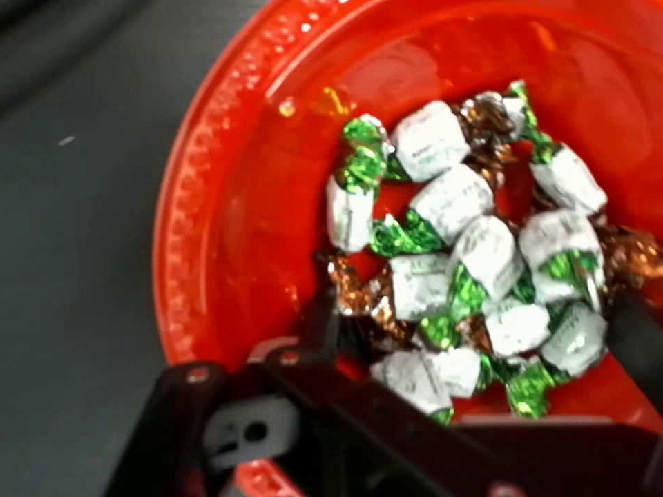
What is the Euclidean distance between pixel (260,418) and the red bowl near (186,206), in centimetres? 5.0 cm
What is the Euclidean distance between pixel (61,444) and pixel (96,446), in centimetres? 0.9 cm
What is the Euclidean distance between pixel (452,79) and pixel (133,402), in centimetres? 13.8 cm
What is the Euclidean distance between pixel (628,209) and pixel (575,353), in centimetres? 5.0 cm
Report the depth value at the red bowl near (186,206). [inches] 4.7 in
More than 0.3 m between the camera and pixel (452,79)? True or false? False
